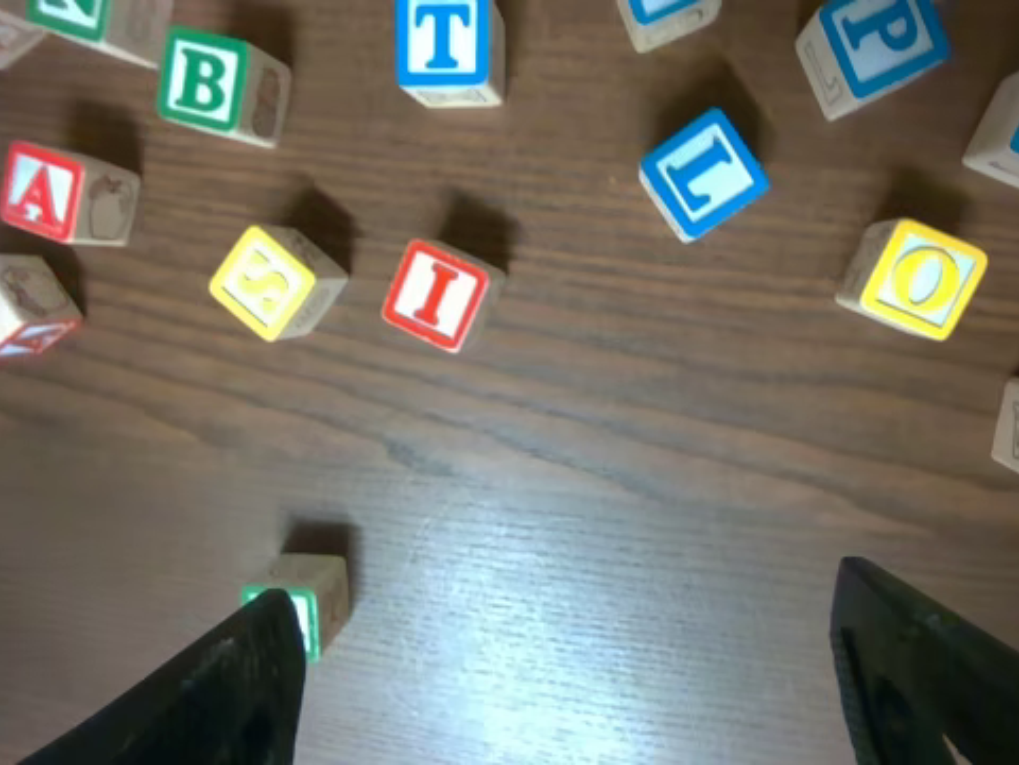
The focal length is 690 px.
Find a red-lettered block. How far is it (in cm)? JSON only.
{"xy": [446, 285], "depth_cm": 23.1}
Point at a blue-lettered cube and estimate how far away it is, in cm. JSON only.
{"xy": [705, 179], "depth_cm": 21.5}
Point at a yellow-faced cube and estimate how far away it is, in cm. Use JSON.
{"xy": [281, 283], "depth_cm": 23.8}
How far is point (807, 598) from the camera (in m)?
0.26
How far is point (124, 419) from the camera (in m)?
0.29
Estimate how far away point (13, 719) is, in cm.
31.9
